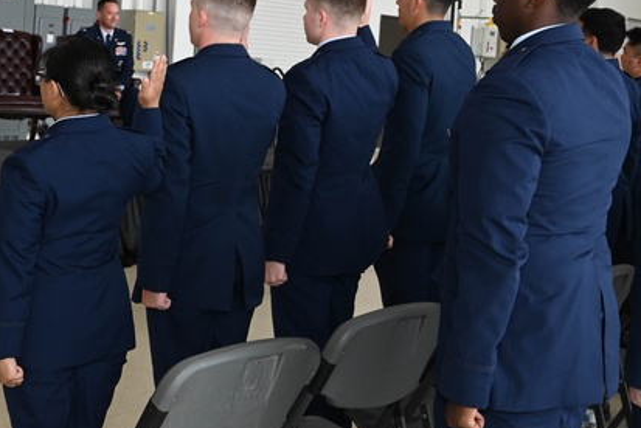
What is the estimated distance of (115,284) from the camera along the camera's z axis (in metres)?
3.01

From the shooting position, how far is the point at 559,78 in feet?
7.72

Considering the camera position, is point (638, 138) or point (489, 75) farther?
point (638, 138)

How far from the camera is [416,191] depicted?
13.5 feet

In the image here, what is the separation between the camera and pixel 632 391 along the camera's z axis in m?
2.81

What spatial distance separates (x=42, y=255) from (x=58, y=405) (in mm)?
357

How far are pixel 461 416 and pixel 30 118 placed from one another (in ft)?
26.3

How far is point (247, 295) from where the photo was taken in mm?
3552

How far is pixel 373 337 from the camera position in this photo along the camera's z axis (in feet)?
9.87

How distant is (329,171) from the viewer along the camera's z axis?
3803 mm

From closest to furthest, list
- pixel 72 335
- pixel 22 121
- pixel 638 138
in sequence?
pixel 72 335 < pixel 638 138 < pixel 22 121

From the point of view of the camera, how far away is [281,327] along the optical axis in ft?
12.7

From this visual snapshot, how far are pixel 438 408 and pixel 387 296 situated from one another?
6.12ft

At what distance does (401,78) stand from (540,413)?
5.87 ft

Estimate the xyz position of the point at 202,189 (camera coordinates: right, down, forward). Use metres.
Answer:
(-0.32, -0.06, 3.47)

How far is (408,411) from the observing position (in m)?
3.51

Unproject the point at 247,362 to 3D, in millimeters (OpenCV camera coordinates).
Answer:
(-151, 305, 2639)

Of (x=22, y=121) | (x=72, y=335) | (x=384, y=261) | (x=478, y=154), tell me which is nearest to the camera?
(x=478, y=154)

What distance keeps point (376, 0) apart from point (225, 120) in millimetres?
11269

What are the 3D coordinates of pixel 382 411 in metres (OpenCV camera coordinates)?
(0.17, 0.55, 3.56)

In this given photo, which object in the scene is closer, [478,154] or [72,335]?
[478,154]

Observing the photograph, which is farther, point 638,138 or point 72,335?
point 638,138

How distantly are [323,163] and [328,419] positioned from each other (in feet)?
2.48
